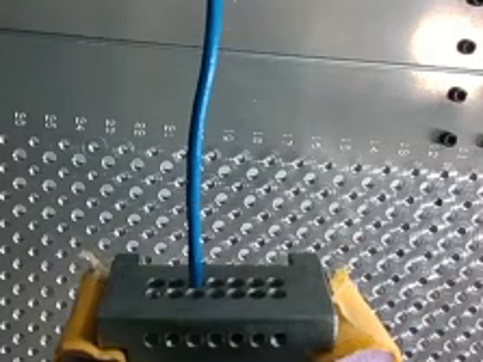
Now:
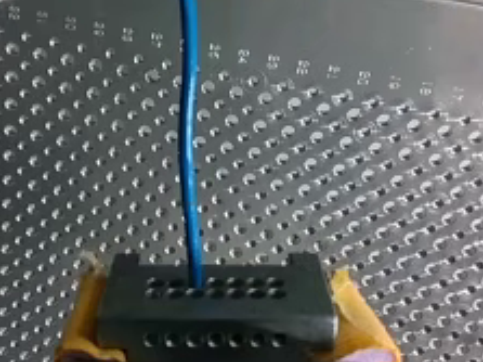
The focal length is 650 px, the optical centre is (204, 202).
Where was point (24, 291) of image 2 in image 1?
out of view
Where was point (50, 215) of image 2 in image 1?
out of view
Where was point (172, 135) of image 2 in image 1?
[20, 209]
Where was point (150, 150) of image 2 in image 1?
[0, 227]
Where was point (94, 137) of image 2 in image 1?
out of view
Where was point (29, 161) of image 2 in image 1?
out of view
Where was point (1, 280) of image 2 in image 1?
out of view
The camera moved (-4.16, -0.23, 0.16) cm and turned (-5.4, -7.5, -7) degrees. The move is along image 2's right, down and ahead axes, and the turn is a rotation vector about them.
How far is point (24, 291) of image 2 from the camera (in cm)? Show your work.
Same point in image 1: out of view, so can't triangulate
Depth ≈ 53.7 cm
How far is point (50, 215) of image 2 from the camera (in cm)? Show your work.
Same point in image 1: out of view, so can't triangulate
Depth ≈ 50.4 cm
